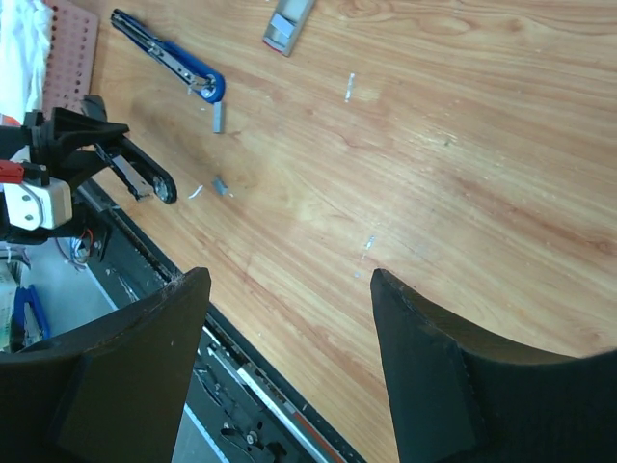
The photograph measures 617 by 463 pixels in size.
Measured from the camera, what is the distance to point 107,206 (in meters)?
0.656

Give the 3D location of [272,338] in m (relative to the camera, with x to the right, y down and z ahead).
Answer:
(-0.037, 0.119, 0.410)

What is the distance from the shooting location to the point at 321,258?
368mm

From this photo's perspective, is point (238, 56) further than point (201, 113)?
No

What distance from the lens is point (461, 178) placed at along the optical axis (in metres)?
0.285

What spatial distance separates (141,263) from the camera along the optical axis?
584 millimetres

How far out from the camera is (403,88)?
1.024 ft

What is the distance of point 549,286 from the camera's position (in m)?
0.250

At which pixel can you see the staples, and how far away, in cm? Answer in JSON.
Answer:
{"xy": [218, 118], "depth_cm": 45.1}

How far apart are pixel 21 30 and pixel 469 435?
795 millimetres

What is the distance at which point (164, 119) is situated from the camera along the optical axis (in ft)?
1.760

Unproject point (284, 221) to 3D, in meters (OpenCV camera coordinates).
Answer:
(-0.022, -0.008, 0.396)

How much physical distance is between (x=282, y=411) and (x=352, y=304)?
0.535ft

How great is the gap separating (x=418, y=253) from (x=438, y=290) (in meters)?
0.033

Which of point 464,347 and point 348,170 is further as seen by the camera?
point 348,170

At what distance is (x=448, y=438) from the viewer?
73 millimetres

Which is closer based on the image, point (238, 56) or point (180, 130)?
point (238, 56)

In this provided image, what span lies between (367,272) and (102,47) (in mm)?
634
